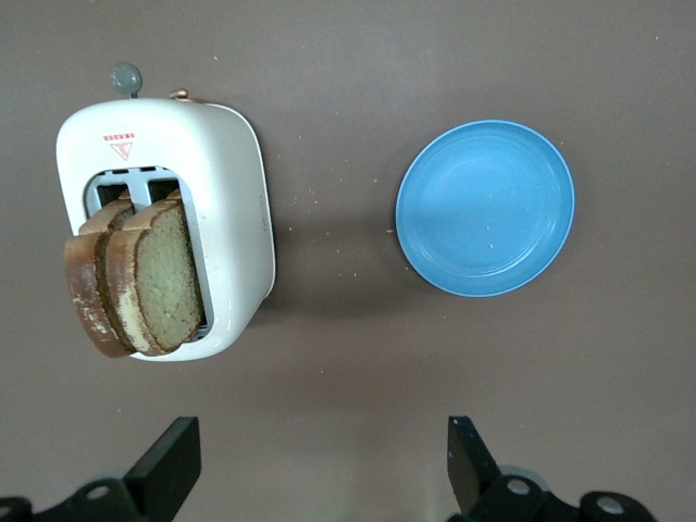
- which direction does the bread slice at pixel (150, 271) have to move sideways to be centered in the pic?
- Right.
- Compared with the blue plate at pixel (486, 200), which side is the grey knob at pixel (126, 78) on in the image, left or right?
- Left.
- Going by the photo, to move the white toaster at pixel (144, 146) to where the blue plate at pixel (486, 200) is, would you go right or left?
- Right.
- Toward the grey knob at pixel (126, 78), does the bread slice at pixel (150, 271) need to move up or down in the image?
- Up.
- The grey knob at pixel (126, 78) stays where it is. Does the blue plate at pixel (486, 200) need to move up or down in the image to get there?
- Up.
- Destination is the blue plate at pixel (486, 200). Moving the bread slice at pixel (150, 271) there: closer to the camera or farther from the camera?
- Farther.
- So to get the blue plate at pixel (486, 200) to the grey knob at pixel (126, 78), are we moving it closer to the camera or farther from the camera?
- Closer.
